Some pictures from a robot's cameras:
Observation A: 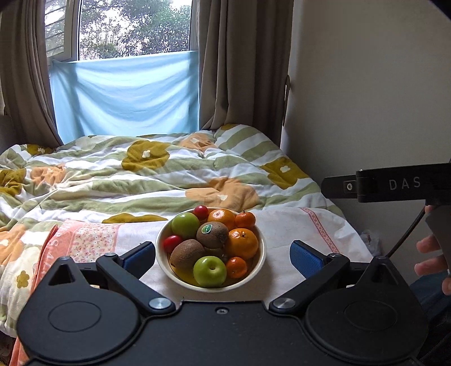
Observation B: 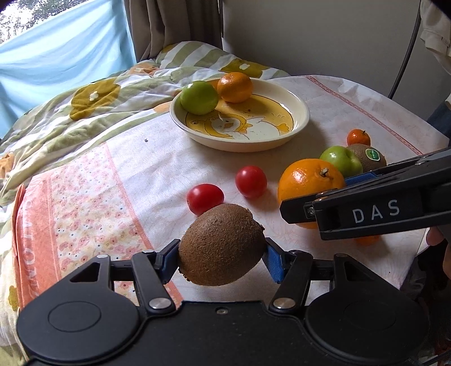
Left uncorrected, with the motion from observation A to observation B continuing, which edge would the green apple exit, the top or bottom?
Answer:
top
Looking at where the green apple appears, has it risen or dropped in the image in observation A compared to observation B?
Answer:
dropped
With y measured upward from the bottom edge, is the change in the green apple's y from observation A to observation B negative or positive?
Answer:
positive
